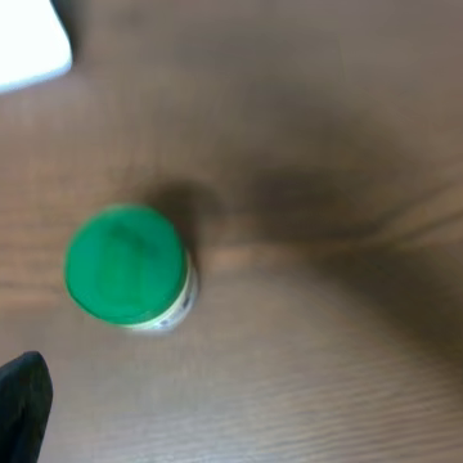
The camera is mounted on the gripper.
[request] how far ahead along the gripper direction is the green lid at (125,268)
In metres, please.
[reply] 0.123 m
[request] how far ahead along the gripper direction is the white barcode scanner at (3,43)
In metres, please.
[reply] 0.283 m
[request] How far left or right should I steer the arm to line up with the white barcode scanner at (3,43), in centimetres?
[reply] left by 19.8 cm
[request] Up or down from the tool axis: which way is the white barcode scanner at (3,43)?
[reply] up
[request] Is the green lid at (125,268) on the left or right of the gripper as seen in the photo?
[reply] left
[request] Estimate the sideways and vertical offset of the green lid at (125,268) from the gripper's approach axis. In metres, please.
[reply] left by 0.069 m and down by 0.041 m
